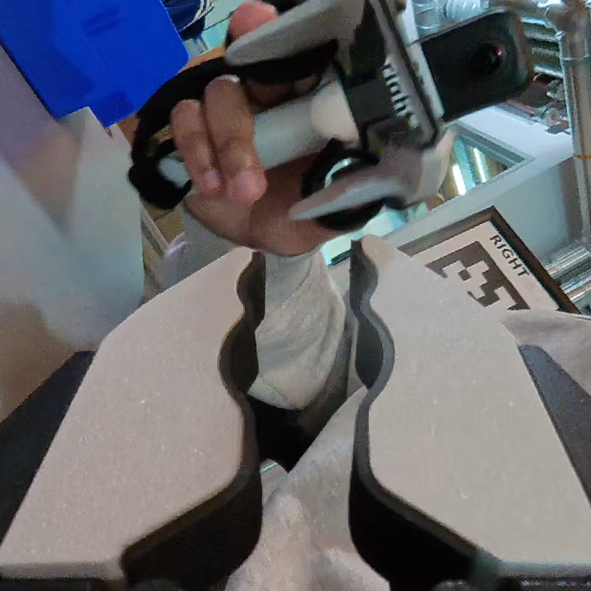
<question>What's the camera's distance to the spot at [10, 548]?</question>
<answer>Looks like 7 centimeters.</answer>
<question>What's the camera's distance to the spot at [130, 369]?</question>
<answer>Looks like 9 centimeters.</answer>
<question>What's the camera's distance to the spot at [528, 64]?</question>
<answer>Looks like 28 centimeters.</answer>
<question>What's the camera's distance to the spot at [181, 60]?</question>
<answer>Looks like 39 centimeters.</answer>
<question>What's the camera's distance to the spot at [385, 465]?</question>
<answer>Looks like 7 centimeters.</answer>
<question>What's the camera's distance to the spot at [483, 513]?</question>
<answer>Looks like 7 centimeters.</answer>
